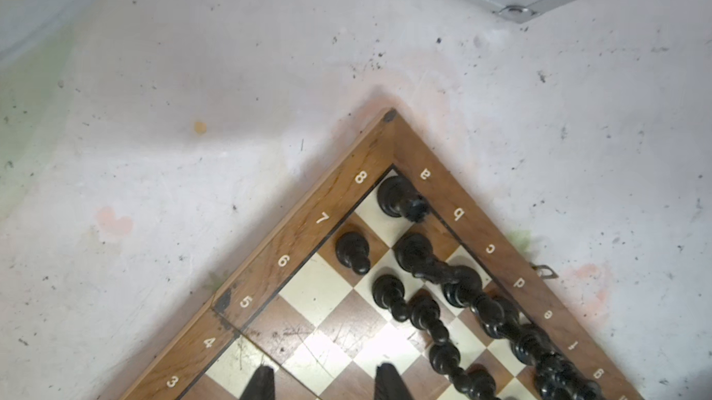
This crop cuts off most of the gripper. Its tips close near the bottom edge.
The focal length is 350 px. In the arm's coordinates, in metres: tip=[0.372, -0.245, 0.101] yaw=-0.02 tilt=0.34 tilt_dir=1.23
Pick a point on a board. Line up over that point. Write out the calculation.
Board: at (292, 315)
Spot straight below the gripper: (306, 281)
Gap right in the image ≈ -0.007 m
Gap up in the image ≈ -0.016 m
Image right, in the arm's axes = (cos(yaw), sin(yaw)) = (cos(-0.02), sin(-0.02)) = (1.000, -0.020)
Image up, in the arm's axes = (-sin(yaw), cos(yaw)) = (0.020, 1.000)
Move = gap right × image right + gap up × image up = -0.007 × (1.000, -0.020) + (-0.016) × (0.020, 1.000) = (-0.007, -0.016) m
New position = tip + move = (0.372, -0.245) + (-0.007, -0.016) = (0.365, -0.261) m
Distance to move = √((-0.007)² + (-0.016)²) = 0.017 m
Lined up already (within 0.02 m)? 0.017 < 0.02, so yes
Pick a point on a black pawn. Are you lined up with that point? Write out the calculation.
Black pawn: at (351, 246)
Spot straight below the gripper: (306, 281)
Gap right in the image ≈ 0.020 m
Gap up in the image ≈ 0.016 m
Image right, in the arm's axes = (cos(yaw), sin(yaw)) = (cos(-0.02), sin(-0.02)) = (1.000, -0.020)
Image up, in the arm's axes = (-sin(yaw), cos(yaw)) = (0.020, 1.000)
Move = gap right × image right + gap up × image up = 0.020 × (1.000, -0.020) + 0.016 × (0.020, 1.000) = (0.020, 0.016) m
New position = tip + move = (0.372, -0.245) + (0.020, 0.016) = (0.392, -0.229) m
Distance to move = √(0.020² + 0.016²) = 0.026 m
Lined up (within 0.02 m)? 0.026 ≥ 0.02, so no
